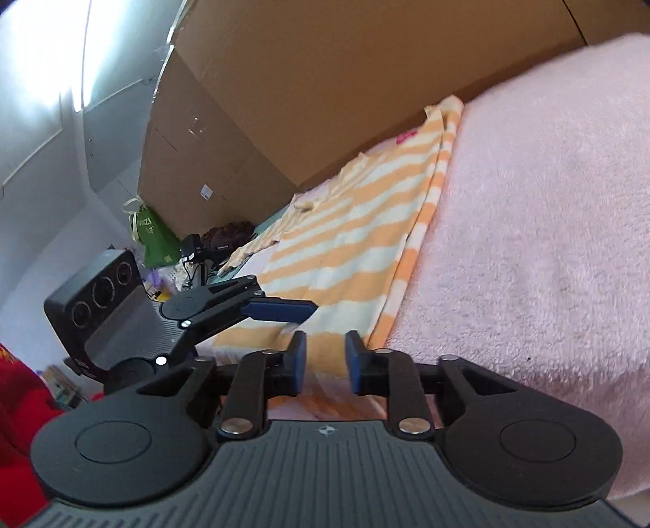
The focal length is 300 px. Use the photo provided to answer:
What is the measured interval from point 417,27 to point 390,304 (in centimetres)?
41.4

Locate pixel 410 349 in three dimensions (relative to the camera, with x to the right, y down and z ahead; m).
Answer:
(0.040, 0.042, 0.143)

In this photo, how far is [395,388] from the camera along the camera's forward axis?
0.234 feet

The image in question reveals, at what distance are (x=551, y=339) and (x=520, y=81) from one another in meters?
0.425

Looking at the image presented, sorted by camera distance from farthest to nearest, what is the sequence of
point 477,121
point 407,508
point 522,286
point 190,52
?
point 190,52 → point 477,121 → point 522,286 → point 407,508

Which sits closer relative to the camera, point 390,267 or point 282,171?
point 390,267

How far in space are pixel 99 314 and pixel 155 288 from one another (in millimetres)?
1427

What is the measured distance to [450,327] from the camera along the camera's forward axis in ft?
0.440

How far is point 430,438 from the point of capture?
0.053 m

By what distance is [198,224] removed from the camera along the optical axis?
1103 millimetres

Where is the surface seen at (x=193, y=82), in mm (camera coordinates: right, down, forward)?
(-340, -458, 613)

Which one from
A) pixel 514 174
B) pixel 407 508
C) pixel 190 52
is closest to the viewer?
pixel 407 508

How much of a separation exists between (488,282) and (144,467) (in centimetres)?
15.3

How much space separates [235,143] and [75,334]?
26.52 inches

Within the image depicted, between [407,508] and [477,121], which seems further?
[477,121]

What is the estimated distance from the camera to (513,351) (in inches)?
3.92

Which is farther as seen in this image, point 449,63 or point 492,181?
point 449,63

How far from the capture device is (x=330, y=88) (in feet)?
1.555

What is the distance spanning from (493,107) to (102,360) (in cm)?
50.1

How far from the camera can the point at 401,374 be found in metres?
0.079

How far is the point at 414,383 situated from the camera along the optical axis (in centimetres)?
7.3

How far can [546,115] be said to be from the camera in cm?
21.3

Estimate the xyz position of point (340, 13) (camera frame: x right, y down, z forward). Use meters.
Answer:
(0.019, -0.395, 0.358)
